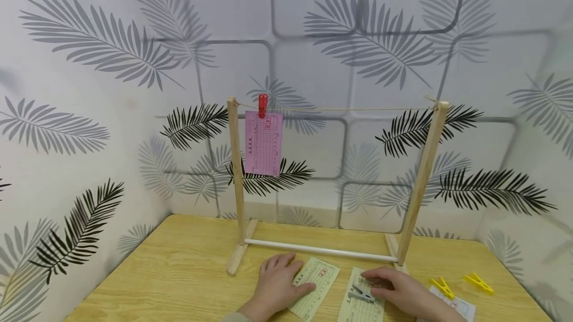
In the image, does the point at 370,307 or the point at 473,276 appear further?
the point at 473,276

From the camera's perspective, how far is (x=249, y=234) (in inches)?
27.75

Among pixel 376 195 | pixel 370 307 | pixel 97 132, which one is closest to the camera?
pixel 370 307

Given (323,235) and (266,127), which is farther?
(323,235)

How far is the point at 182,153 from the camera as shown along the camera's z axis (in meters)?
0.705

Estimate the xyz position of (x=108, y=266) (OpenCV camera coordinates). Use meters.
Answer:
(-0.453, 0.297, 0.591)

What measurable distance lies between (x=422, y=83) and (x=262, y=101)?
36.9 cm

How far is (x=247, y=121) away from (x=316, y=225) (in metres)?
0.439

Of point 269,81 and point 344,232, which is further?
point 344,232

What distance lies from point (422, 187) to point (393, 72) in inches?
11.52

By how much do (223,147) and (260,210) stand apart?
0.262 m

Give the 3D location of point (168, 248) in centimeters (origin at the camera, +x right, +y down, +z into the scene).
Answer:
(-34.4, 28.3, 67.7)

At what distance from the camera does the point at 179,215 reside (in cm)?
81.3

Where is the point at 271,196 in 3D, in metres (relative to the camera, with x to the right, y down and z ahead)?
(-0.043, 0.121, 0.724)

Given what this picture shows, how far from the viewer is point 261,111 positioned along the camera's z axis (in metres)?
0.489

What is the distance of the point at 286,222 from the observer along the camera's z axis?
766mm

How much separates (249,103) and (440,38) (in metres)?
0.454

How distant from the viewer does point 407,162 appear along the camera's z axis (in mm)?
613

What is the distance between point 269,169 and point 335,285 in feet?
1.126

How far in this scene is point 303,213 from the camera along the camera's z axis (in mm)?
731

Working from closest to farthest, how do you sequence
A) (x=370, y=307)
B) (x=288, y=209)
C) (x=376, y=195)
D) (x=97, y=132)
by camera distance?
(x=370, y=307), (x=97, y=132), (x=376, y=195), (x=288, y=209)

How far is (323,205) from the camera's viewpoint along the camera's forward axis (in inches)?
27.80

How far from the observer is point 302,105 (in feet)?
1.949
